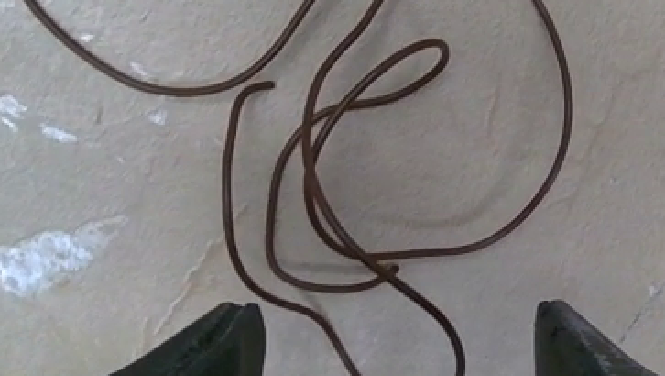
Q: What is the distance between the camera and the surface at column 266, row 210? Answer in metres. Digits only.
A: 0.184
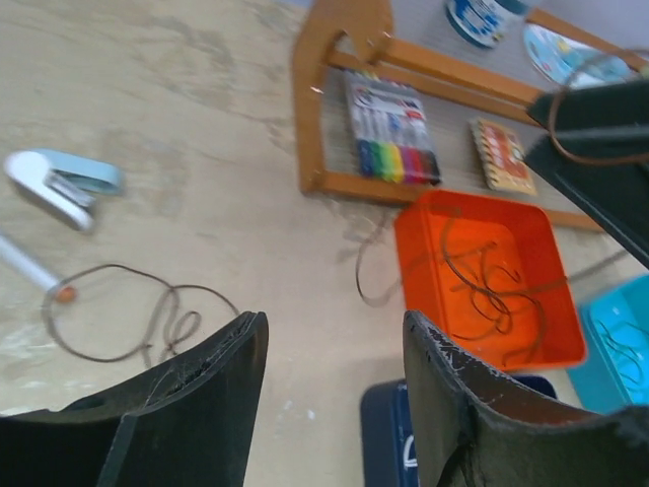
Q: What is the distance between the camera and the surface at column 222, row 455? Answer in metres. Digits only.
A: 0.099
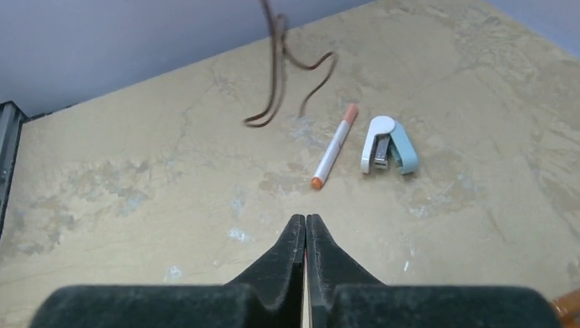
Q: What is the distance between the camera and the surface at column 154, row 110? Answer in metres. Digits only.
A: 0.515
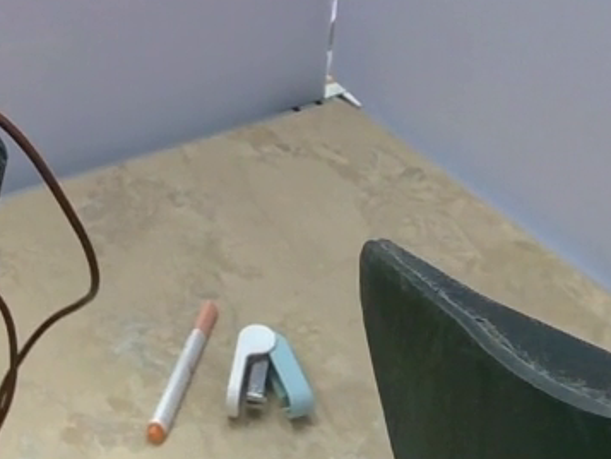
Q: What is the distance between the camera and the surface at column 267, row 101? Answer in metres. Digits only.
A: 0.852
